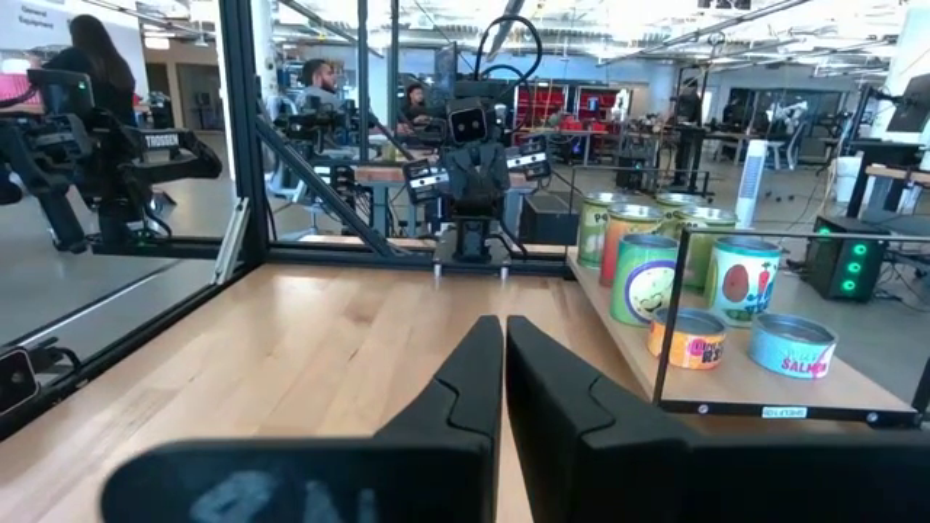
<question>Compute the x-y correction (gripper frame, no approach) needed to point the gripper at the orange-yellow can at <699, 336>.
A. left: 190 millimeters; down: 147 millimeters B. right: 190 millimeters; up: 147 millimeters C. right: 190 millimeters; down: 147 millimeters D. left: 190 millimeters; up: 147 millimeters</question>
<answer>C</answer>
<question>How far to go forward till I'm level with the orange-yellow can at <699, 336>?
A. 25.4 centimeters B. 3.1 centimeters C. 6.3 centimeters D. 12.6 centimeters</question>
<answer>A</answer>
